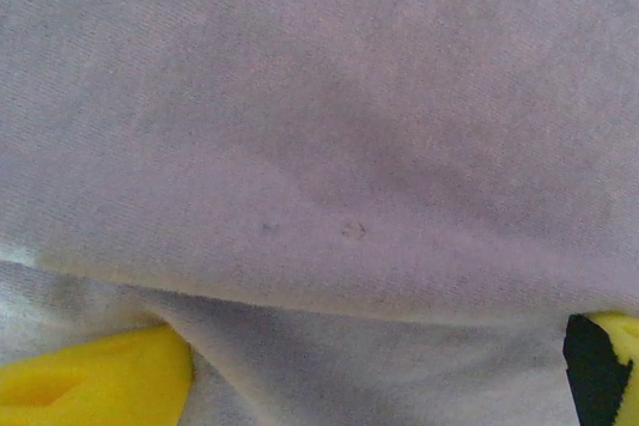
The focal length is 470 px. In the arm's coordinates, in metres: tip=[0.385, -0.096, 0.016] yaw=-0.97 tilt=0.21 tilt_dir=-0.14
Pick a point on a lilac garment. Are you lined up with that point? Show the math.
Lilac garment: at (354, 126)
Going straight down, the gripper lands at: (374, 334)
Offset right in the picture ≈ -0.002 m
Offset up in the picture ≈ 0.041 m
Picture right, in the arm's axes = (cos(yaw), sin(yaw)) = (cos(-0.97), sin(-0.97)) = (0.565, -0.825)
Picture up, in the arm's axes = (-sin(yaw), cos(yaw)) = (0.825, 0.565)
Move = offset right × picture right + offset up × picture up = -0.002 × (0.565, -0.825) + 0.041 × (0.825, 0.565) = (0.033, 0.025) m
New position = tip + move = (0.385, -0.096) + (0.033, 0.025) = (0.418, -0.071) m
Length of the move = √(0.033² + 0.025²) = 0.041 m
Lined up (within 0.02 m)? 0.041 ≥ 0.02, so no
